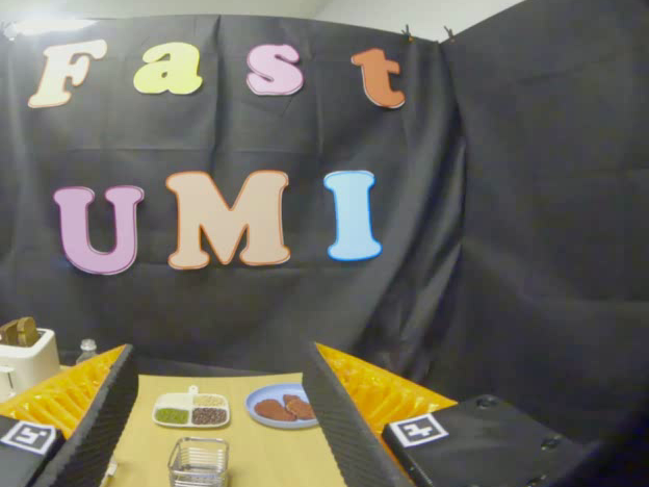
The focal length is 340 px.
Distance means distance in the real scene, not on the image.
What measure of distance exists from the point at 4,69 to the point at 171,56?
77.5cm

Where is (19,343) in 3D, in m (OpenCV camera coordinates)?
(-0.609, 0.272, 0.472)

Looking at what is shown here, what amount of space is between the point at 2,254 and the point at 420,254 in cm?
144.5

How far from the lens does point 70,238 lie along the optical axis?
0.849 m

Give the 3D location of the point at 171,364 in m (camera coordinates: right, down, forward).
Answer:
(-0.447, 0.448, 0.924)

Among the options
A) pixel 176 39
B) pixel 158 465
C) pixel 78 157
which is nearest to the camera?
pixel 158 465

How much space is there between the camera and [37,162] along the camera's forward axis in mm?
816

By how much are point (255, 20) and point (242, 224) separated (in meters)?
0.942

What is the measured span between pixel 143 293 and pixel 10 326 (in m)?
0.451

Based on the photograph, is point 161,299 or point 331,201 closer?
point 161,299

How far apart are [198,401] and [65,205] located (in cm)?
80.4

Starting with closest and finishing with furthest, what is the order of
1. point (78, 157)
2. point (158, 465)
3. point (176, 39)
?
1. point (158, 465)
2. point (78, 157)
3. point (176, 39)

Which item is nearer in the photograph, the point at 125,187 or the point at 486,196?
the point at 125,187

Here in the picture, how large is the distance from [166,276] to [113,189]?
0.358 metres

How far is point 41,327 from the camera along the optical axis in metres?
0.805

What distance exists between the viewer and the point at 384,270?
1.074 m

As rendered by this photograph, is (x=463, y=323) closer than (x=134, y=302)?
No

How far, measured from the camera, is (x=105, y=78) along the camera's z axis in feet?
2.916

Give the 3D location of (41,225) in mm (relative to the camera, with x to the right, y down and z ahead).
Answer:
(-900, -51, 819)

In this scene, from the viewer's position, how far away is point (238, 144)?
1.011 m

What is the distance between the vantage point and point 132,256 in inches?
35.65

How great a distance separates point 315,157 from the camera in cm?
107.6

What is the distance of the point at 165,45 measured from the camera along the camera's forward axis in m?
0.952
